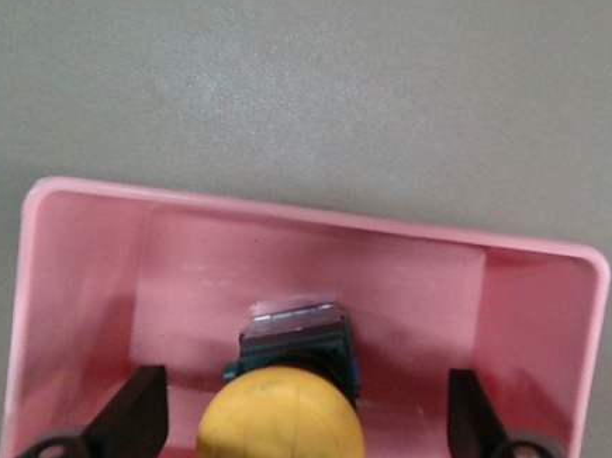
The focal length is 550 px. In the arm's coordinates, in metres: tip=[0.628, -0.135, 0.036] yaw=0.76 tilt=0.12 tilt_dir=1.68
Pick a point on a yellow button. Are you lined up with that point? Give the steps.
Yellow button: pixel (280, 437)
Going straight down, the gripper lands at: (312, 388)
Gap right in the image ~ -0.007 m
Gap up in the image ~ 0.005 m, after correcting for the viewing angle (in raw pixels, the point is below the landing spot)
Image right, in the arm's axes = (cos(yaw), sin(yaw)) = (cos(0.76), sin(0.76)) = (0.725, 0.689)
Image up, in the arm's axes = (-sin(yaw), cos(yaw)) = (-0.689, 0.725)
Move = gap right * image right + gap up * image up = -0.007 * (0.725, 0.689) + 0.005 * (-0.689, 0.725) = (-0.009, -0.001) m
New position = tip + move = (0.628, -0.135) + (-0.009, -0.001) = (0.619, -0.136) m
Length of the move = sqrt((-0.009)**2 + (-0.001)**2) = 0.009 m
Lined up (within 0.02 m)? 0.009 < 0.02, so yes
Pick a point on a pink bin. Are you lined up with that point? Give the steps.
Pink bin: pixel (137, 276)
Going straight down, the gripper lands at: (312, 388)
Gap right in the image ~ -0.062 m
Gap up in the image ~ 0.030 m
Image right, in the arm's axes = (cos(yaw), sin(yaw)) = (cos(0.76), sin(0.76)) = (0.725, 0.689)
Image up, in the arm's axes = (-sin(yaw), cos(yaw)) = (-0.689, 0.725)
Move = gap right * image right + gap up * image up = -0.062 * (0.725, 0.689) + 0.030 * (-0.689, 0.725) = (-0.066, -0.021) m
New position = tip + move = (0.628, -0.135) + (-0.066, -0.021) = (0.562, -0.156) m
Length of the move = sqrt((-0.066)**2 + (-0.021)**2) = 0.069 m
Lined up (within 0.02 m)? 0.069 >= 0.02, so no
